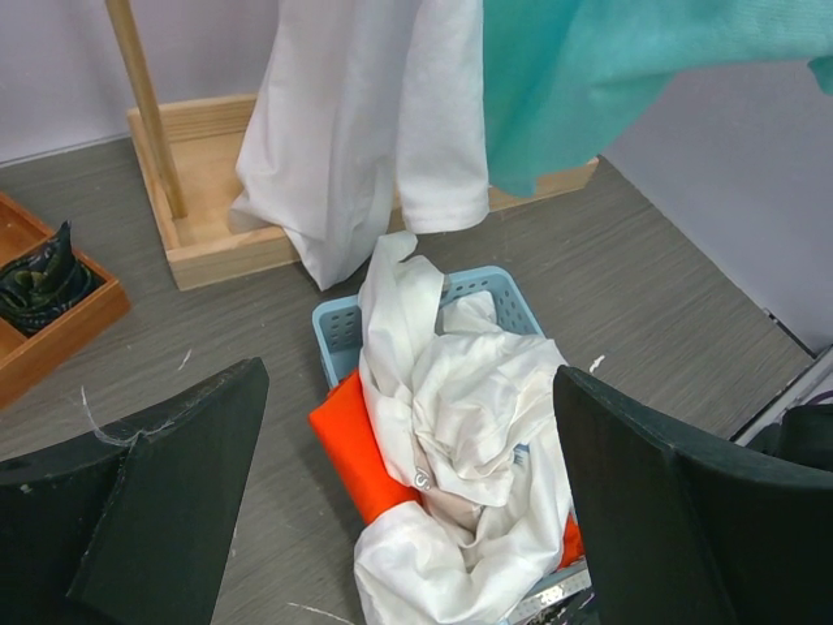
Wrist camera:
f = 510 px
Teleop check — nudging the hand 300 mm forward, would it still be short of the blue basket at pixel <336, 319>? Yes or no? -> no
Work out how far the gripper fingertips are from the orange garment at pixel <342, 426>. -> 253 mm
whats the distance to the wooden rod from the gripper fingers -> 405 mm
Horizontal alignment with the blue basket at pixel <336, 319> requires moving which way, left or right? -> left
